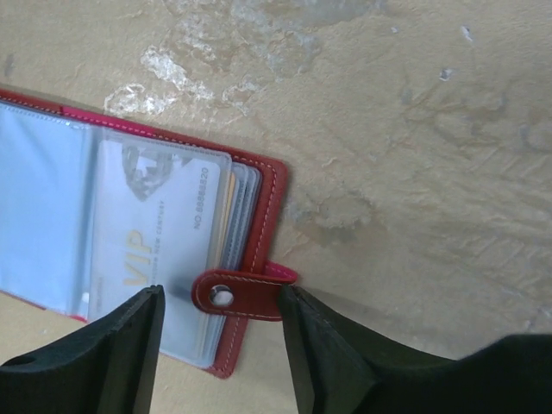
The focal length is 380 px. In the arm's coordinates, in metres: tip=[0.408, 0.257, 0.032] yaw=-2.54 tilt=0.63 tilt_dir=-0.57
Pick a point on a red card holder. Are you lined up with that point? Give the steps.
Red card holder: at (254, 282)
Going straight down, the gripper lands at: (227, 271)
Gap right in the picture ≈ 0.011 m
Gap up in the picture ≈ -0.004 m
Picture right, in the arm's axes = (cos(yaw), sin(yaw)) = (cos(-2.54), sin(-2.54)) = (-0.824, -0.566)
Picture up, in the arm's axes = (-sin(yaw), cos(yaw)) = (0.566, -0.824)
Move = gap right × picture right + gap up × picture up = 0.011 × (-0.824, -0.566) + (-0.004) × (0.566, -0.824) = (-0.011, -0.003) m
Goal = tip + move = (0.408, 0.257) + (-0.011, -0.003) = (0.397, 0.254) m
Length of the move = √((-0.011)² + (-0.003)²) = 0.011 m
Lined up (within 0.02 m)? 0.011 < 0.02, so yes
